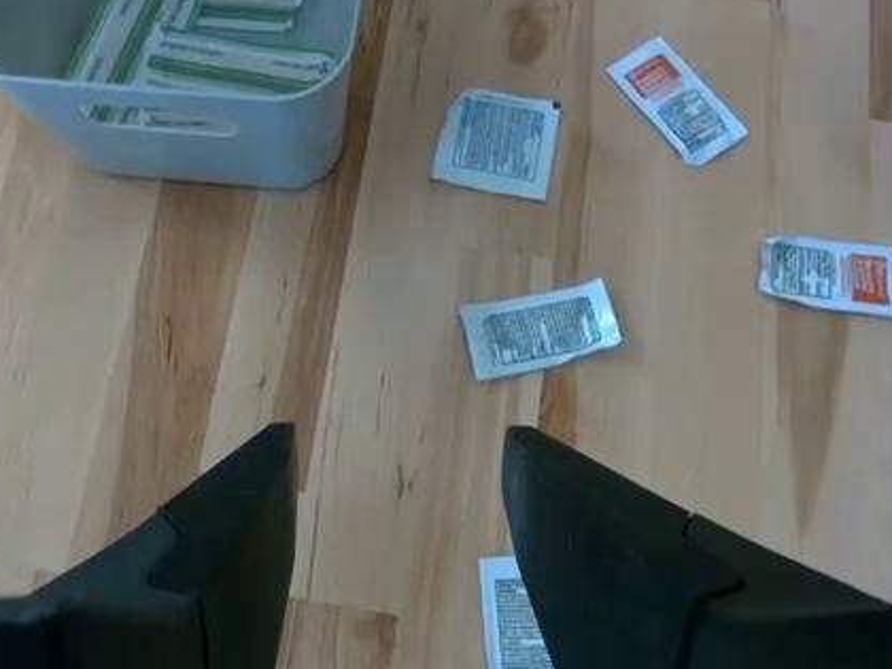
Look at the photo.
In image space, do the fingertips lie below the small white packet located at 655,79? Yes.
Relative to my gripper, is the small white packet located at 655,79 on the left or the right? Right.
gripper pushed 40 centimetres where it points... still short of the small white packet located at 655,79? No.
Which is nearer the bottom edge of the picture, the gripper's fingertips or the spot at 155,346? The gripper's fingertips.
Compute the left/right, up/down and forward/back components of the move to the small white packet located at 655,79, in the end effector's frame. Right by 13.0 centimetres, up by 6.2 centimetres, forward by 23.8 centimetres.
